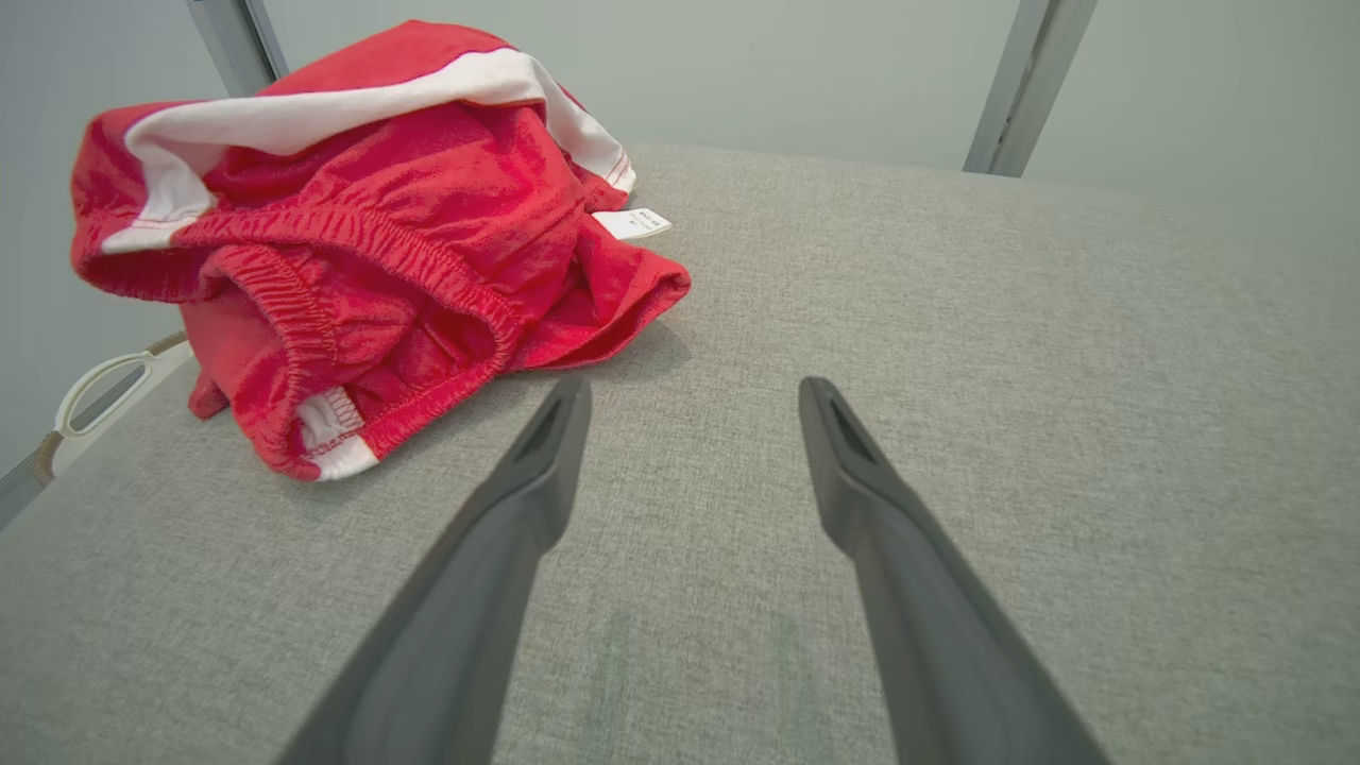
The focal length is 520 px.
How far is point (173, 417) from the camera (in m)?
0.211
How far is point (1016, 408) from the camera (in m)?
0.205
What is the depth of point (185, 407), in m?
0.216
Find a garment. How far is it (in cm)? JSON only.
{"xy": [371, 244], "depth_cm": 17.2}
